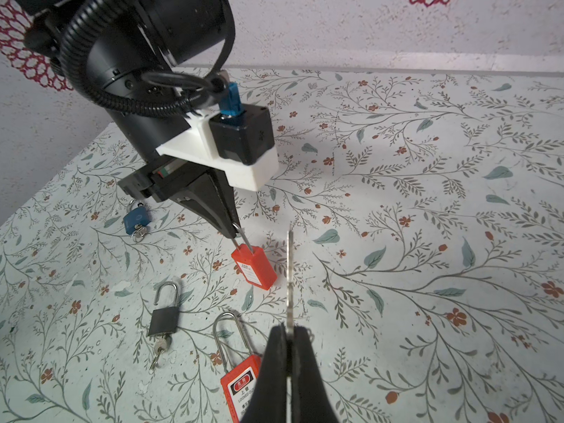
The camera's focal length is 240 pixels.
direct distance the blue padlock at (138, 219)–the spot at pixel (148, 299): 132 millimeters.
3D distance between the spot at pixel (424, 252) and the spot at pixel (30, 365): 520 millimeters.
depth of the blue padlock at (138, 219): 399 millimeters.
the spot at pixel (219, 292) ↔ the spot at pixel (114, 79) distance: 234 millimeters.
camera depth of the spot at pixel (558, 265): 224 millimeters.
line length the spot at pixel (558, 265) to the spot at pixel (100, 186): 710 millimeters.
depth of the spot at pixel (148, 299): 333 millimeters.
